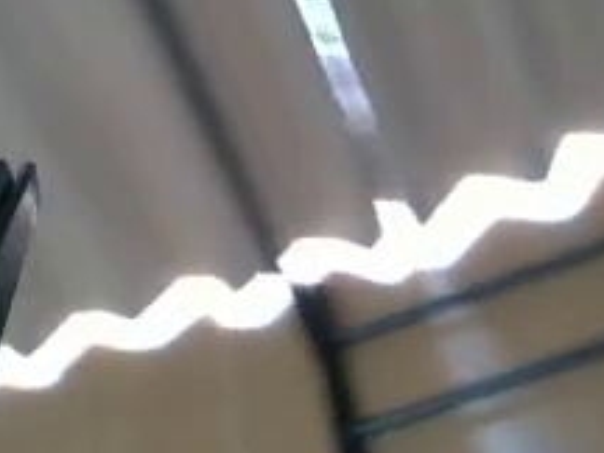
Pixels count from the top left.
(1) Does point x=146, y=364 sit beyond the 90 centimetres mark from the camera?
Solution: Yep
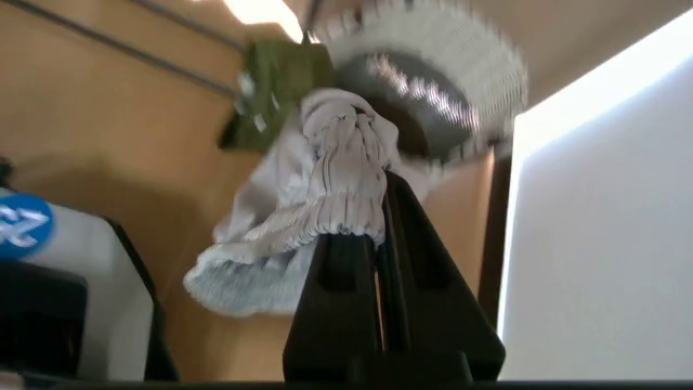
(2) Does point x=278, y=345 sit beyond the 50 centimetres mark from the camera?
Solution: Yep
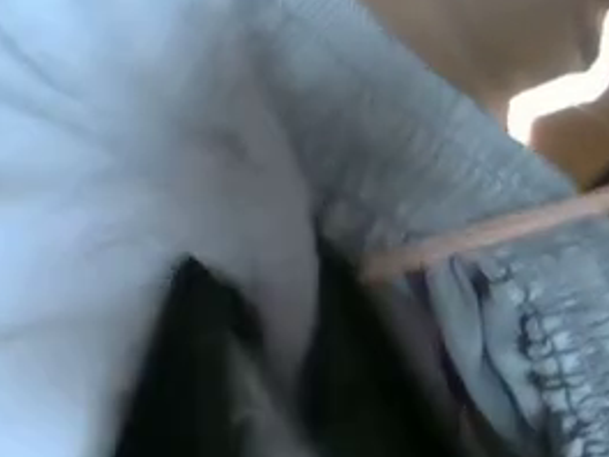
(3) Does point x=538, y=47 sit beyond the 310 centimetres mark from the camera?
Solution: Nope
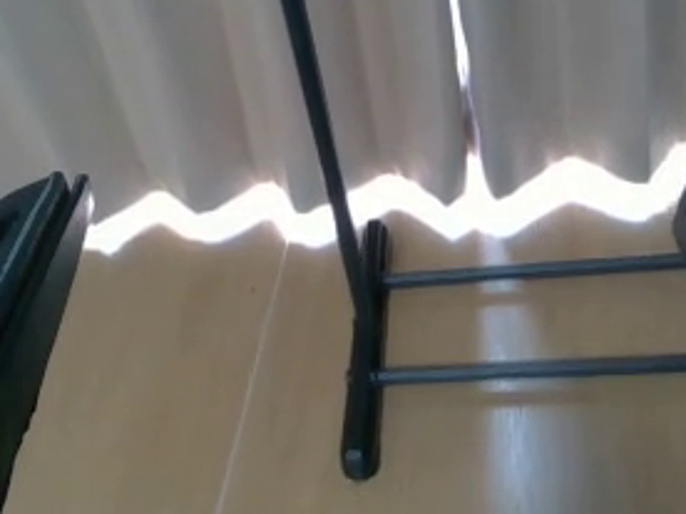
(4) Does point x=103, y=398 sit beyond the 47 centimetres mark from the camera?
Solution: Yep
